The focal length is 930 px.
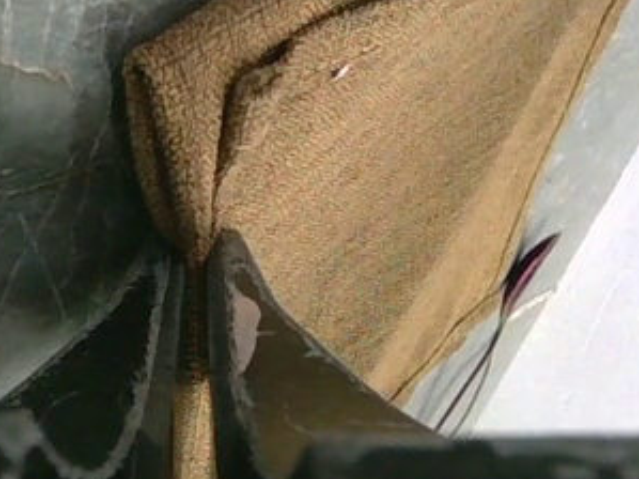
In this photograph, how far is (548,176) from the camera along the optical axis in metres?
0.444

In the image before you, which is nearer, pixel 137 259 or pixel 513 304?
pixel 137 259

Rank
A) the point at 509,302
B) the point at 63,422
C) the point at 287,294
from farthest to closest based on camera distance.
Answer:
the point at 509,302, the point at 287,294, the point at 63,422

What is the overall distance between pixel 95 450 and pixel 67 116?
2.07 inches

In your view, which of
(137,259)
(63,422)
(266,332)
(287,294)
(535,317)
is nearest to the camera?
(63,422)

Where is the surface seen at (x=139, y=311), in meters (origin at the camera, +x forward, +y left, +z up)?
(0.107, 0.021, -0.008)

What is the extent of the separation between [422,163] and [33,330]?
11.5cm

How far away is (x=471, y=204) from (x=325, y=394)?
0.665ft

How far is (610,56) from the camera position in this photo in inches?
16.70

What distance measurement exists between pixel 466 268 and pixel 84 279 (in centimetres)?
21.6

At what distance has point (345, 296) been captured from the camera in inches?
8.76

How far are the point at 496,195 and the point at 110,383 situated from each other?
235mm

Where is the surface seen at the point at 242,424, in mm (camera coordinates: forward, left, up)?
(78, 7, -15)

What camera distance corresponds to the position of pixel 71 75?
107mm

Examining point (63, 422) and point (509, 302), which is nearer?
point (63, 422)

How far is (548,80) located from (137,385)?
0.220m

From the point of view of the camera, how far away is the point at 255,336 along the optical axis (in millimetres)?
100

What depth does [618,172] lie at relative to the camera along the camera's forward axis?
0.688m

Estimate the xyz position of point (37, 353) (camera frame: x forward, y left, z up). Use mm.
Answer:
(134, 42, -17)

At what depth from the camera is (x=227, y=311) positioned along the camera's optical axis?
0.352ft

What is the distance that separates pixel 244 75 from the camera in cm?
13.0

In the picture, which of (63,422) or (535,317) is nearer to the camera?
(63,422)

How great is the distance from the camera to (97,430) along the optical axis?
0.075m
